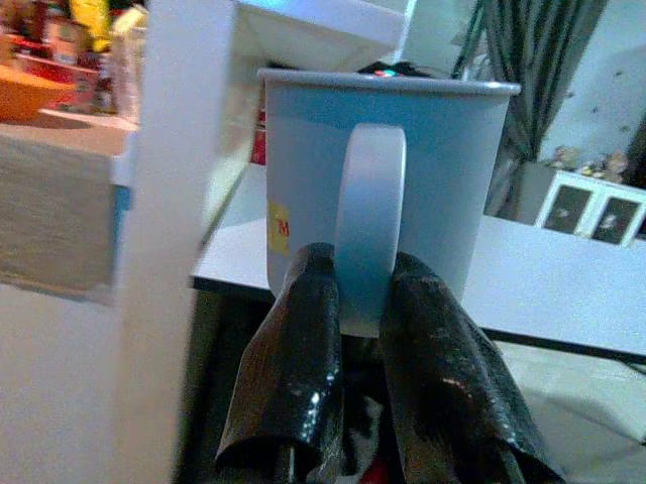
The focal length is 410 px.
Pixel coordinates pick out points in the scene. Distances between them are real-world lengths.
Measure the straight-line distance from point [295, 83] to point [378, 298]. 6.0cm
Of point [23, 231] and the blue mug at [384, 192], is the latter farther from the camera? no
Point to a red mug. no red mug in view
So how far away from us is point [343, 312] in this picture? 8.7cm
